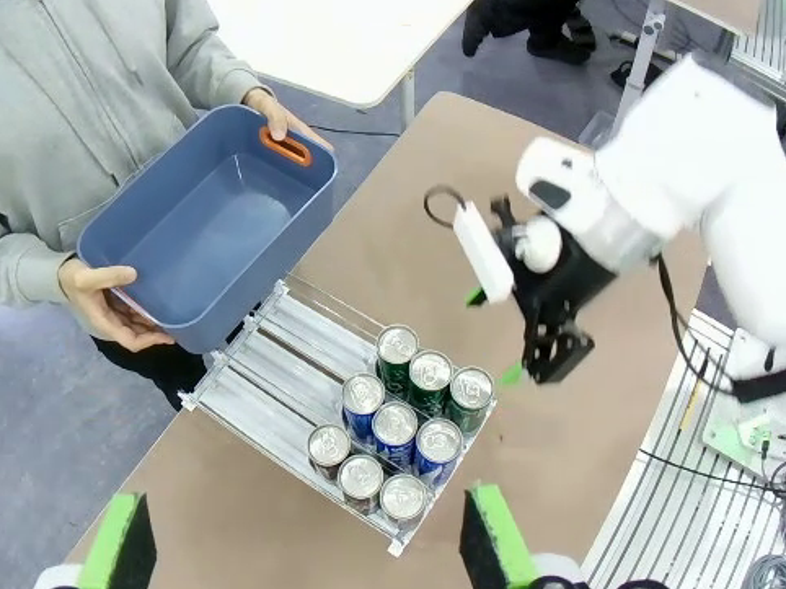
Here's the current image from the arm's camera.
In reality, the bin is 27.3 centimetres wide.
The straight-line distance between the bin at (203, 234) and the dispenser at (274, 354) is 22.0 centimetres.
